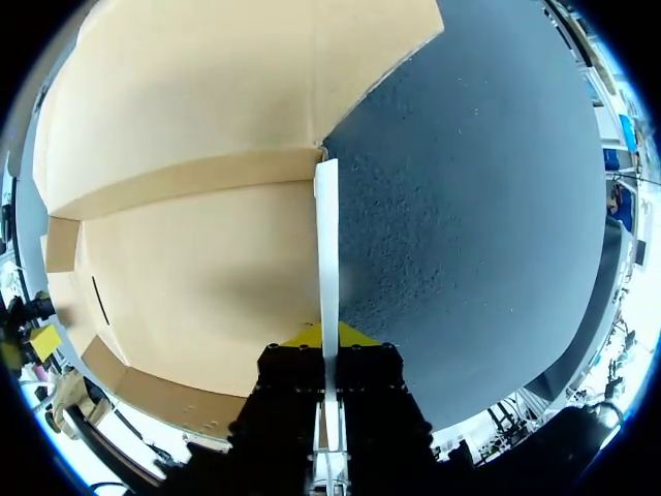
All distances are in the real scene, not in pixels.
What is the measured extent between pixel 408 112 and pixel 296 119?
0.176 ft

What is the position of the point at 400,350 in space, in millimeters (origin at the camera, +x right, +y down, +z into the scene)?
(41, 63, 118)

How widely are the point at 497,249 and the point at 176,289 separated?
0.637 feet

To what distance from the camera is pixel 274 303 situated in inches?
4.15

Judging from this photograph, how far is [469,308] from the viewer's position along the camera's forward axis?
0.116m

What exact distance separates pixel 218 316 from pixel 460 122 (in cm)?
16.8

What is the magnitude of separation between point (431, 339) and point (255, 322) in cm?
10.5

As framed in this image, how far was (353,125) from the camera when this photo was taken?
0.087m

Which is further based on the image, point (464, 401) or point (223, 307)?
point (464, 401)

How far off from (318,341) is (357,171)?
75mm

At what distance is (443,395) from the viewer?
0.452ft

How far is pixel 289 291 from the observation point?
104 mm

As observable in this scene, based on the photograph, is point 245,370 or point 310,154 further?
point 245,370

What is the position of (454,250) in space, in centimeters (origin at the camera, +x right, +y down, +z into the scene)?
(6.6, 0.1, 10.5)

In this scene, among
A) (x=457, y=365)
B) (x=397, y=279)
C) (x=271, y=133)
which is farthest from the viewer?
(x=457, y=365)

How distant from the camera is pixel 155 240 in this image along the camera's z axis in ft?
0.297

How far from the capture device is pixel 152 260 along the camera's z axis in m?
0.093

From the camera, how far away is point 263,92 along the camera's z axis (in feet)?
0.261

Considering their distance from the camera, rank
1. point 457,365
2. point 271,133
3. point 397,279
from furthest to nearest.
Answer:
point 457,365, point 397,279, point 271,133

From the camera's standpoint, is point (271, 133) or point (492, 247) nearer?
point (271, 133)

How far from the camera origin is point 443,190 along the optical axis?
9.7cm

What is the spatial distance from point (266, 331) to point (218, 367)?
4.7 cm

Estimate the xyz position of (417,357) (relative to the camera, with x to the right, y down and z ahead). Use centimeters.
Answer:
(5.5, 7.1, 12.1)
